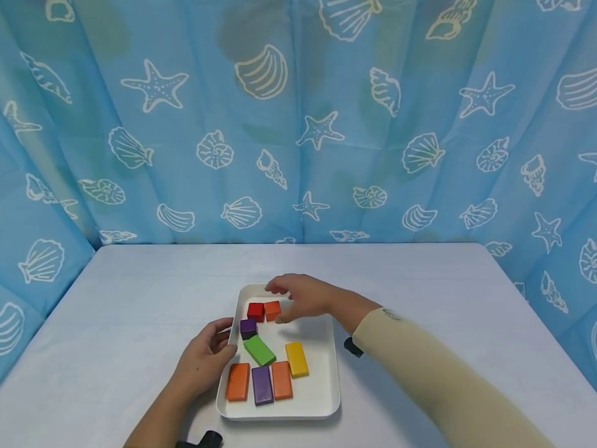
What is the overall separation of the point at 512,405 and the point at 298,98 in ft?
1.855

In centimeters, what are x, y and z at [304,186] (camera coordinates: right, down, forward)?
(1.4, -9.4, 72.9)

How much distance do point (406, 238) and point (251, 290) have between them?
0.433 meters

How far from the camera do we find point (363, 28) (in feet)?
1.662

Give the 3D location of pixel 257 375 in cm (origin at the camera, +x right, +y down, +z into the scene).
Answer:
(-6.8, 28.3, 53.4)

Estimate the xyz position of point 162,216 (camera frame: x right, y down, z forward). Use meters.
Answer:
(-0.318, -0.018, 0.757)

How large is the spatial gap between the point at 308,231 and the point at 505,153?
1.615 ft

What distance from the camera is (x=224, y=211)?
757 mm

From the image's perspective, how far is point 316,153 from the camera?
0.666 metres

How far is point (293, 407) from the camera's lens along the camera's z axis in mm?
499

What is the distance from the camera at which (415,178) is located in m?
0.703

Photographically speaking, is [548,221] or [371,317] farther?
[548,221]

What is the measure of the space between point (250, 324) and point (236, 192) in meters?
0.320

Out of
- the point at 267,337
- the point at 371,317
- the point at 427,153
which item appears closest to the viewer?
the point at 371,317

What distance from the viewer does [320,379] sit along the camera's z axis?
53.6cm

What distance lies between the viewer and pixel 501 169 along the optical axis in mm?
711

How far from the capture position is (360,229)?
803mm

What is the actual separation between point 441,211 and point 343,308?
1.473 ft

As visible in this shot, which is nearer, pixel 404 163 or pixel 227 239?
pixel 404 163

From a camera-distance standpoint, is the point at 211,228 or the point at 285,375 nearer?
the point at 285,375

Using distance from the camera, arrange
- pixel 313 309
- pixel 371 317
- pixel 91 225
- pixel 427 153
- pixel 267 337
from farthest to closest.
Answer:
pixel 91 225
pixel 427 153
pixel 267 337
pixel 313 309
pixel 371 317

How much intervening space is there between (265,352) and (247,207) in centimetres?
35.8

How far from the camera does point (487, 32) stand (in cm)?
52.5
